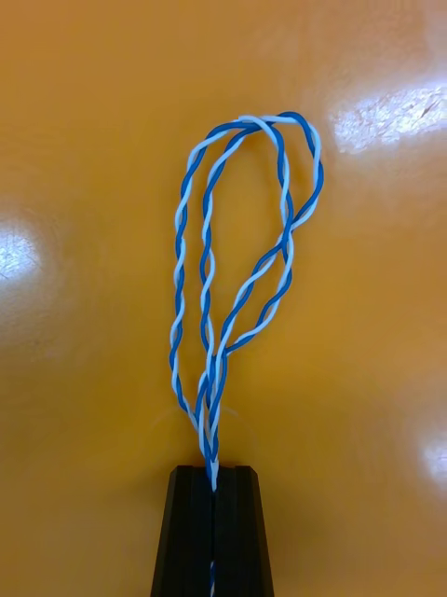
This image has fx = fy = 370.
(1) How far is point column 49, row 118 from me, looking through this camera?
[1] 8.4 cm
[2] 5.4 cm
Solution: 1
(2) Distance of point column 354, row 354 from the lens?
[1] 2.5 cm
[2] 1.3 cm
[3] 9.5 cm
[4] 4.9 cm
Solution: 3
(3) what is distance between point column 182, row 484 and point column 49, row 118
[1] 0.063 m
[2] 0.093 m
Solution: 2
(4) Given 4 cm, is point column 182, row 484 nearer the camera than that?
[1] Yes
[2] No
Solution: 2
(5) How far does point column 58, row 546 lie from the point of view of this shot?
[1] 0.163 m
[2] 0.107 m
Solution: 2
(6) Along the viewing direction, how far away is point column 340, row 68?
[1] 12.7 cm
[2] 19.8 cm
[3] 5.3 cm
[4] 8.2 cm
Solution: 4
